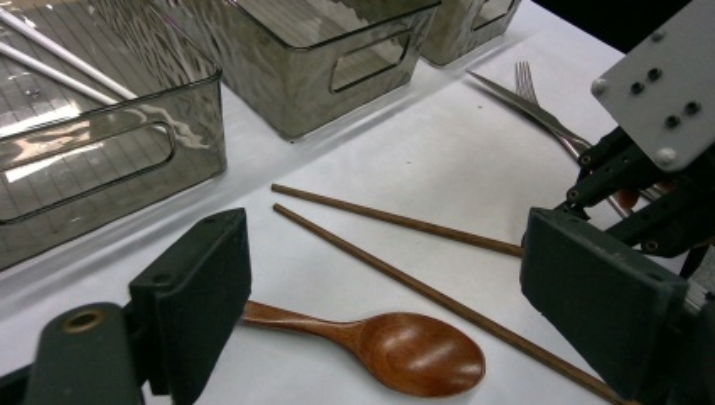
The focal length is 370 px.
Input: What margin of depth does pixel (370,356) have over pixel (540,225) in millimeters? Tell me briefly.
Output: 95 millimeters farther.
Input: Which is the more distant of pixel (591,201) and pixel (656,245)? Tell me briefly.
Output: pixel (591,201)
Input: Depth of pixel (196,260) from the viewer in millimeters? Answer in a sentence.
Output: I'd say 71 millimeters.
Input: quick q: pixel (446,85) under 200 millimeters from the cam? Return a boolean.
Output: False
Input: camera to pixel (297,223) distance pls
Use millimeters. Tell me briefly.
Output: Looks like 234 millimeters.
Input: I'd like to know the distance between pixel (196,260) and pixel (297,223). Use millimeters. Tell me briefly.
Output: About 163 millimeters, straight-line.
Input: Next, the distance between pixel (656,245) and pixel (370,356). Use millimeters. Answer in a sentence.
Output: That's roughly 157 millimeters.
